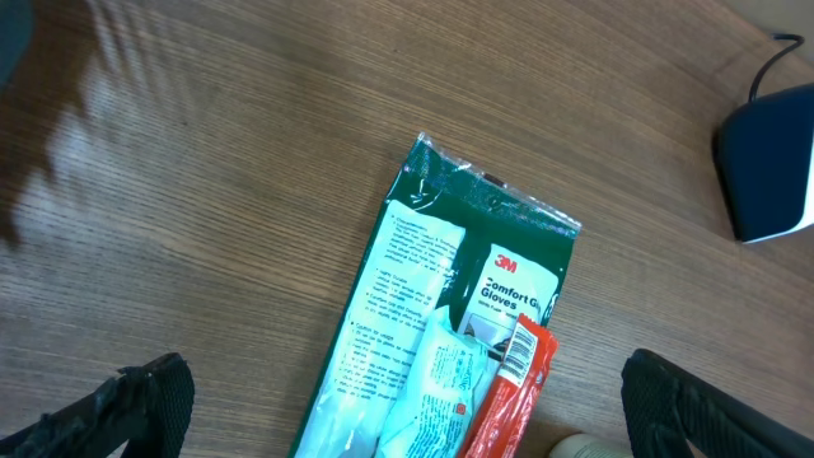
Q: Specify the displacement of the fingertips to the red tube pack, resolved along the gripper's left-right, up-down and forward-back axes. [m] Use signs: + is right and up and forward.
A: (+0.052, -0.108, +0.084)
